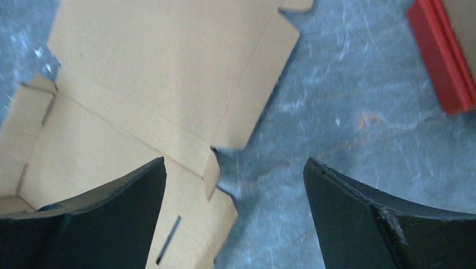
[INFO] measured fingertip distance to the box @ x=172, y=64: 132 millimetres.
